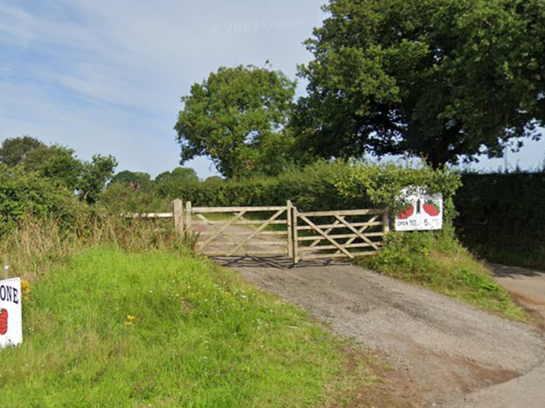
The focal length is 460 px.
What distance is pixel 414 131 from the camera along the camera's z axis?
72.7 ft

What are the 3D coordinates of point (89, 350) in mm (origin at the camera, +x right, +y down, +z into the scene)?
(-2093, 1680, 5118)

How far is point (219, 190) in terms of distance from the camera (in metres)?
30.2

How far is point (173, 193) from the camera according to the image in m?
32.6

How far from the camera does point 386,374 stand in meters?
5.54

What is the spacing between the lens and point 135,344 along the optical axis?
5.41 m

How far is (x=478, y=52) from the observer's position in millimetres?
12796

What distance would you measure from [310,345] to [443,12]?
1482 centimetres

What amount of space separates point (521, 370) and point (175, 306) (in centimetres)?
463

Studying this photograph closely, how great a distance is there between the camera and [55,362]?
15.8 ft

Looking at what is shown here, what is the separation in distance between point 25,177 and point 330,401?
7.09 meters

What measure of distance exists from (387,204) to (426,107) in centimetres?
808

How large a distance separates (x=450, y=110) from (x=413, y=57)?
216 inches

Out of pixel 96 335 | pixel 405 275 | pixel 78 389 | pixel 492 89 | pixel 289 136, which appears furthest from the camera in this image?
pixel 289 136

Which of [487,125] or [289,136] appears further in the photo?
[289,136]

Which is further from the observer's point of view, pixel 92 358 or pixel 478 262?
pixel 478 262

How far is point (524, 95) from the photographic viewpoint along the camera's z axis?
11.8m

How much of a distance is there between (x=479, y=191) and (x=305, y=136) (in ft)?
36.1

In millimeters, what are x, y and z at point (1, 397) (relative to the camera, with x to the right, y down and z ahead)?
(-2513, 1802, 4114)

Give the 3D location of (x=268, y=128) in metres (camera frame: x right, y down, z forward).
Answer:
(-0.35, -6.90, 42.02)

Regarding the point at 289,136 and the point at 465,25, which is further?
the point at 289,136

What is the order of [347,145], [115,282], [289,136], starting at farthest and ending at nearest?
[289,136] > [347,145] > [115,282]

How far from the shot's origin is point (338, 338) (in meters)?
6.50
